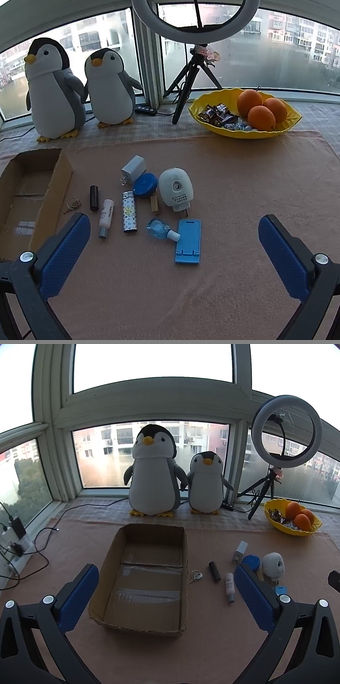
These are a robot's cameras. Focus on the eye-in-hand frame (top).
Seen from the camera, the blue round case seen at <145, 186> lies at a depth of 35.6 cm.
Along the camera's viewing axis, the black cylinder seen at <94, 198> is 35.1 cm out.
